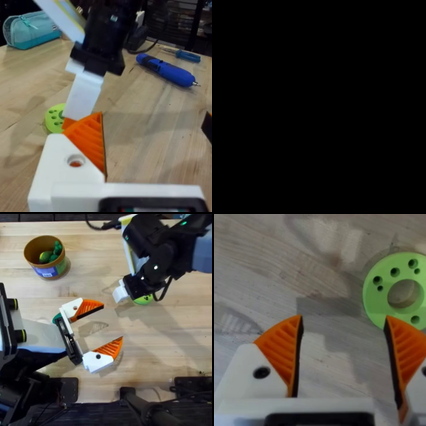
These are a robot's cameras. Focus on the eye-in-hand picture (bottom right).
(1) How far is the point at x=342, y=335 to the flat perforated disc @ x=406, y=289?
Solution: Approximately 9.3 cm
(2) I need to know which is nearer the camera, the flat perforated disc @ x=406, y=289 or the point at x=250, y=340.
Solution: The flat perforated disc @ x=406, y=289
(3) Is the point at x=386, y=409 or is the point at x=287, y=292 the farther one from the camera?
Solution: The point at x=386, y=409
(4) Tell me whether the point at x=342, y=335 is closer to the camera than the point at x=412, y=281. Write 1 for yes and 0 for no.
Solution: 0
(5) Find out if the point at x=220, y=337 is farther than 17 cm from the camera
Write 1 for yes and 0 for no.
Solution: 1
